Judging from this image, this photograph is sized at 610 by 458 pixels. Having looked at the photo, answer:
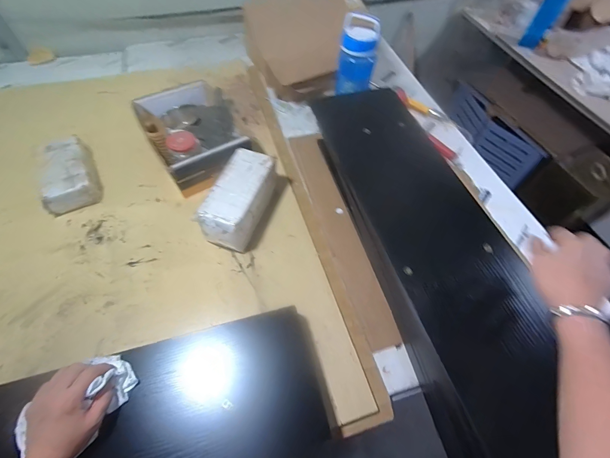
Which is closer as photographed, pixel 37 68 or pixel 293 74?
pixel 293 74

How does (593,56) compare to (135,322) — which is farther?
(593,56)

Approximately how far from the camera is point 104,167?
822 mm

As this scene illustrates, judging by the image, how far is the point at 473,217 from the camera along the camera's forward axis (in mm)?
606

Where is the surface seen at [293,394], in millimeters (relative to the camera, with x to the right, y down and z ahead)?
(-19, 283, 521)

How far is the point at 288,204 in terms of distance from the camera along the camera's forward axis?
0.795 metres

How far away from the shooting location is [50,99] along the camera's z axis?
1009mm

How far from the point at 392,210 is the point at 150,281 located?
0.570 m

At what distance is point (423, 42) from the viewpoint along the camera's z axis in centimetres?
165.3

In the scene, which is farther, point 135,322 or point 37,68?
point 37,68

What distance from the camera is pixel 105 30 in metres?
1.159

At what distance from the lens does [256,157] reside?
0.734m

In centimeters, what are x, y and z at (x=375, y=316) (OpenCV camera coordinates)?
(14.7, 18.1, 63.3)

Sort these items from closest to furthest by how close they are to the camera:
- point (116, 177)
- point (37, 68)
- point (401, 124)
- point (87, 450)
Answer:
point (87, 450)
point (401, 124)
point (116, 177)
point (37, 68)

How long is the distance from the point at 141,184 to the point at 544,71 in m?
1.598

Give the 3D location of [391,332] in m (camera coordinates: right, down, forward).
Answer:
(0.176, 0.210, 0.618)

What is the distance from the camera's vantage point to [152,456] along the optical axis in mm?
450

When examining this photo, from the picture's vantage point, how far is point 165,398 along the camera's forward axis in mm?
489

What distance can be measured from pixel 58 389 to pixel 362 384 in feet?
1.565

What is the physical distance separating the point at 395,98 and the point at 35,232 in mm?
920

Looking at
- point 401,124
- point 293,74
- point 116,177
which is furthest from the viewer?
point 293,74

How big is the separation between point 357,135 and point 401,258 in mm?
318

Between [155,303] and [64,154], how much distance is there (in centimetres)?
50.0
